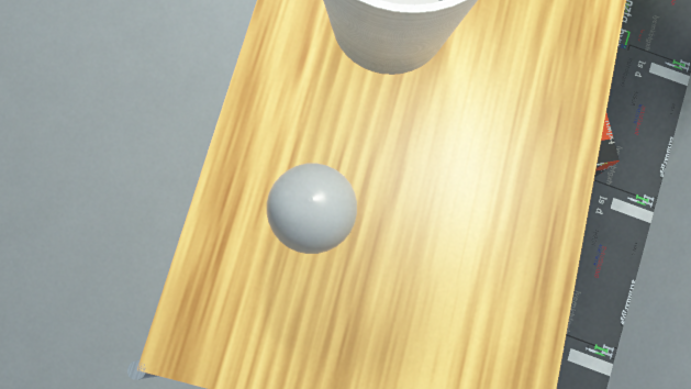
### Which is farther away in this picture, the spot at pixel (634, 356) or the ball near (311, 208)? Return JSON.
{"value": "spot at pixel (634, 356)"}

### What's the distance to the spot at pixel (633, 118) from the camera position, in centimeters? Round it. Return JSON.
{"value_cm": 164}

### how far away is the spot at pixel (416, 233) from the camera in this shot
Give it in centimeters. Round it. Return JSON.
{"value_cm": 37}

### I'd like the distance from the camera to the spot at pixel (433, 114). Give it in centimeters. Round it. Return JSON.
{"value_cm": 38}

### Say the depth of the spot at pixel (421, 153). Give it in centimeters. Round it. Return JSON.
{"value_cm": 38}

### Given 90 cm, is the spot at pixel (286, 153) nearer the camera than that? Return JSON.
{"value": true}

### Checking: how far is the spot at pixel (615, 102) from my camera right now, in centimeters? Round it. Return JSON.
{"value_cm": 165}

